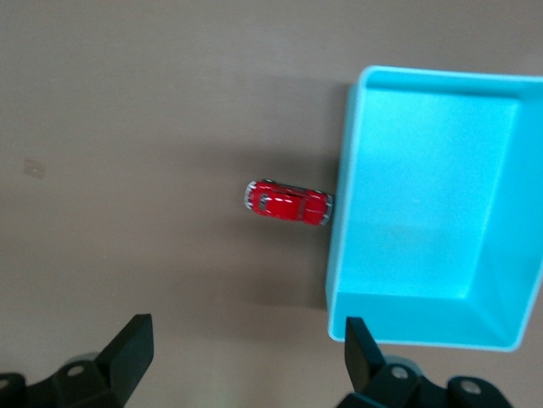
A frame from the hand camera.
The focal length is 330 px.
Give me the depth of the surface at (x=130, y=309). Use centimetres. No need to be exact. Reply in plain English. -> The surface at (x=130, y=309) has a depth from the camera of 51 centimetres.
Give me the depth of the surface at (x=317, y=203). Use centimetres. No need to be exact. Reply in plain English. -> The surface at (x=317, y=203) has a depth from the camera of 43 centimetres.
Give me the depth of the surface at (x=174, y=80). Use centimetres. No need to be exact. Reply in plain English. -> The surface at (x=174, y=80) has a depth from the camera of 42 centimetres.
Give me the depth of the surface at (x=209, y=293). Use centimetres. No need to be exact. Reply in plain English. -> The surface at (x=209, y=293) has a depth from the camera of 50 centimetres.
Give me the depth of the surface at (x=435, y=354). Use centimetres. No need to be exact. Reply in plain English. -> The surface at (x=435, y=354) has a depth from the camera of 53 centimetres.
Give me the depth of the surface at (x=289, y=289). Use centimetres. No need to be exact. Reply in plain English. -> The surface at (x=289, y=289) has a depth from the camera of 50 centimetres.
